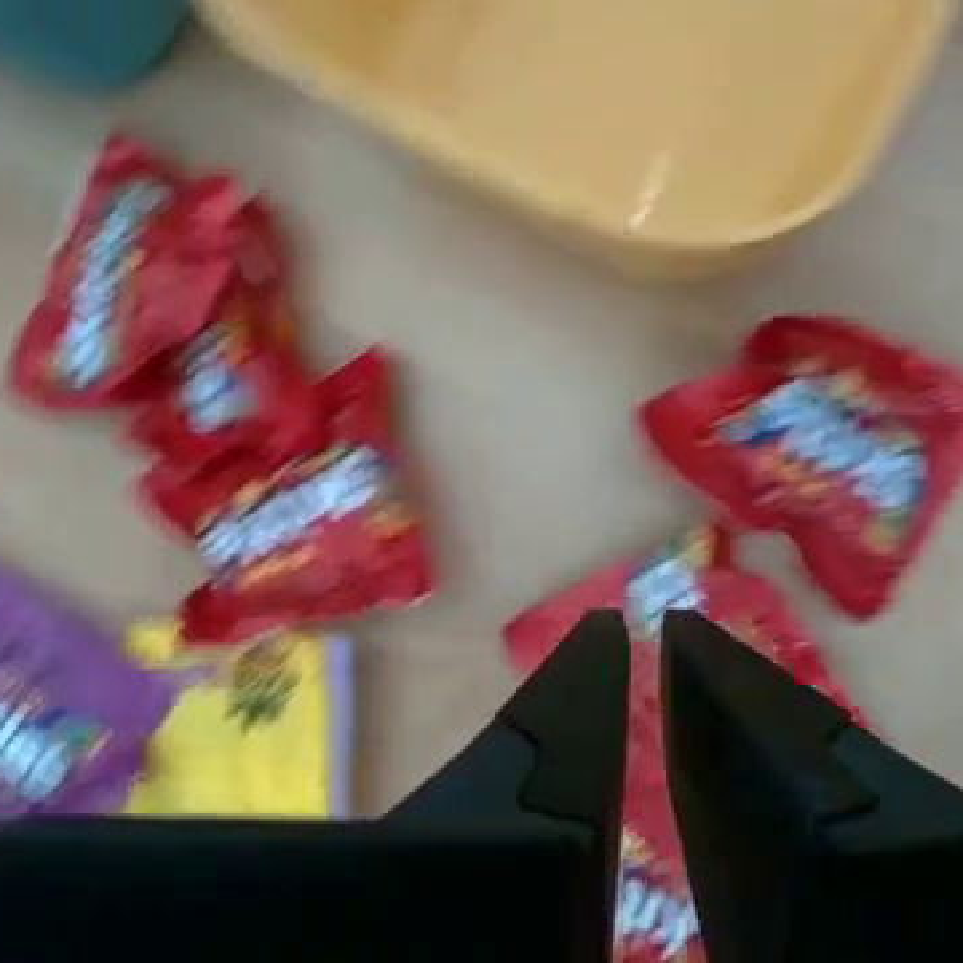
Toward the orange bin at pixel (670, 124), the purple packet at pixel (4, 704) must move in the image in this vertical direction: up.
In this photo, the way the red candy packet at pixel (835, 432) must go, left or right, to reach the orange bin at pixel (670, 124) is left.
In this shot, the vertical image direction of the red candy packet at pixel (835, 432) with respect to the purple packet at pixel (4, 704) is up.
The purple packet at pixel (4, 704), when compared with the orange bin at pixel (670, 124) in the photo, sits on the left.
